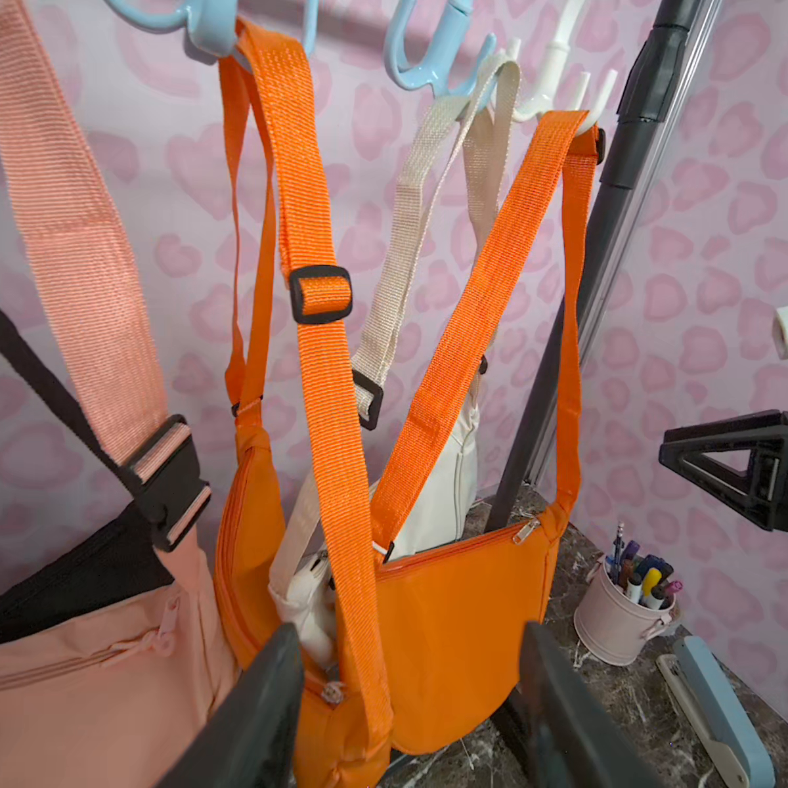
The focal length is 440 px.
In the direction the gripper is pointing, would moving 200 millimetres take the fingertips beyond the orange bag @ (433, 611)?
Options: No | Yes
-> No
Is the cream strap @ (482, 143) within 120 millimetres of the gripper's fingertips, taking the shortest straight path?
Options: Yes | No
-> No
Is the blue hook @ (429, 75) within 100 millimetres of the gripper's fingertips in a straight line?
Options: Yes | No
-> No
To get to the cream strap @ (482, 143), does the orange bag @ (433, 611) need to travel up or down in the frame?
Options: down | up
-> up
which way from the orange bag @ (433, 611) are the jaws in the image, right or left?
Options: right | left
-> left
